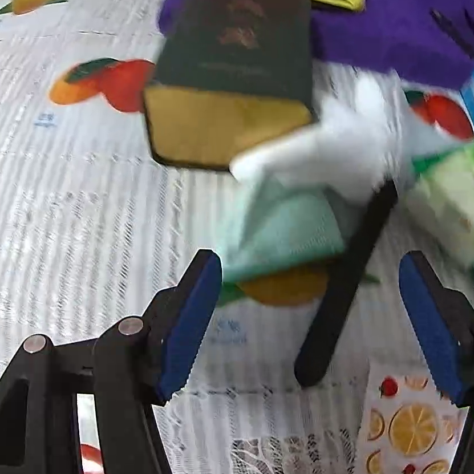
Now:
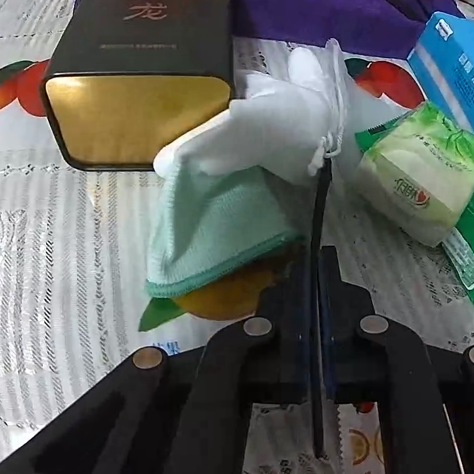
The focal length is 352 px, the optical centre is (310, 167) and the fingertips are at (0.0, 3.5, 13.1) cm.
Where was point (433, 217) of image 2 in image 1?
[471, 242]
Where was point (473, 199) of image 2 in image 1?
out of view
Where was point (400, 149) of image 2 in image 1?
[451, 179]
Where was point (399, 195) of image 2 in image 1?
[446, 219]
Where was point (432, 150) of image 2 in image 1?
out of view
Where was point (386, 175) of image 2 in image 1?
[437, 201]
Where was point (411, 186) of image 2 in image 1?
[457, 213]
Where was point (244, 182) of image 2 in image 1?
[308, 194]
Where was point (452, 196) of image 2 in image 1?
out of view
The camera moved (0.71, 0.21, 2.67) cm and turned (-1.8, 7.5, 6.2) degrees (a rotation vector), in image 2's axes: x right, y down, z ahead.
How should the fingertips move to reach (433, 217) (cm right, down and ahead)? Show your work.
In image 1: (471, 242)
Lens distortion: too large to triangulate
Depth ≈ 15.2 cm
Right of the camera ≈ 5.6 cm
Down from the camera ≈ 2.3 cm
From the fingertips = (right, down, depth) − fingertips = (5.6, 2.3, 15.2) − (0.0, 3.5, 13.1) = (5.6, -1.2, 2.1) cm
Between the fingers? no
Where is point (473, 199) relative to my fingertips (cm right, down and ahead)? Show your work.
In image 1: out of view, so can't triangulate
Depth ≈ 19.3 cm
Right of the camera ≈ 9.7 cm
Down from the camera ≈ 1.9 cm
From the fingertips = (right, down, depth) − fingertips = (9.7, 1.9, 19.3) − (0.0, 3.5, 13.1) = (9.7, -1.6, 6.2) cm
Between the fingers? no
